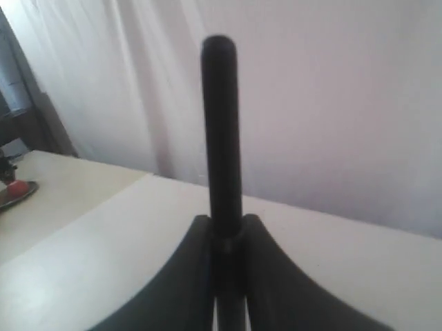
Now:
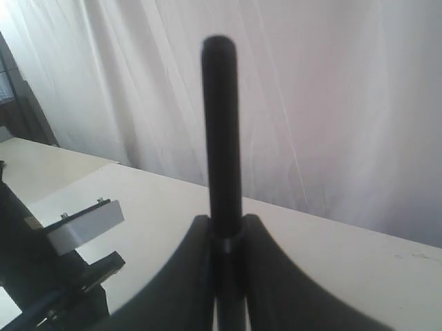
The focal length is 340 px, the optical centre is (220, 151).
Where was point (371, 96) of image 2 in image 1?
[439, 106]
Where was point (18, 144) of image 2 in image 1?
[41, 158]
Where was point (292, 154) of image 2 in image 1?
[347, 162]
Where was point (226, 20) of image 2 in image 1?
[279, 35]
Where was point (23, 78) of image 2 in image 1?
[42, 91]
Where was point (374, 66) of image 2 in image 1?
out of view
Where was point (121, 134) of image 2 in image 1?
[153, 144]
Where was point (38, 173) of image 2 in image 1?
[72, 186]
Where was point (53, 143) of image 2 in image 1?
[73, 154]
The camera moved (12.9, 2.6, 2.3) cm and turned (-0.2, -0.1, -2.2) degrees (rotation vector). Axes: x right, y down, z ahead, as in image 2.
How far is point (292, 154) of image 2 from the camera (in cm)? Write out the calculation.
Match in image 1: (347, 162)
Lens distortion: small
Without the rotation = (347, 162) rotated by (0.2, 0.1, 2.2) degrees = (347, 166)
Disparity in x = 347 - 292 = 55 px
Pixels from centre = 347 - 220 = 127 px
Depth = (focal length × move right - pixels from centre × move ahead) / disparity = (340 × 12.9 - 127 × 2.3) / 55 = (4386 - 292.1) / 55 = 4093.9 / 55 = 74.4 cm
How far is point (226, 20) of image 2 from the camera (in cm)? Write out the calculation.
Match in image 1: (279, 35)
Lens distortion: small
Without the rotation = (279, 35) rotated by (0.2, 0.1, 2.2) degrees = (284, 36)
Disparity in x = 284 - 226 = 58 px
Pixels from centre = 284 - 220 = 64 px
Depth = (focal length × move right - pixels from centre × move ahead) / disparity = (340 × 12.9 - 64 × 2.3) / 58 = (4386 - 147.2) / 58 = 4238.8 / 58 = 73.1 cm
